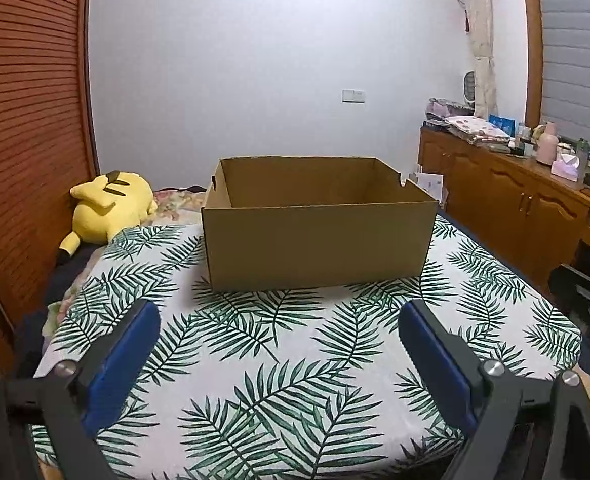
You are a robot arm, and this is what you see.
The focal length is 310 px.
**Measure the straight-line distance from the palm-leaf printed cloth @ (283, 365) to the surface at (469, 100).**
253.9 centimeters.

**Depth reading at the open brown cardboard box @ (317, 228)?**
37.2 centimeters.

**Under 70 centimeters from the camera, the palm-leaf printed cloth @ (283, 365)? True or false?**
True.

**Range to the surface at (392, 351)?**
31.9 centimeters.

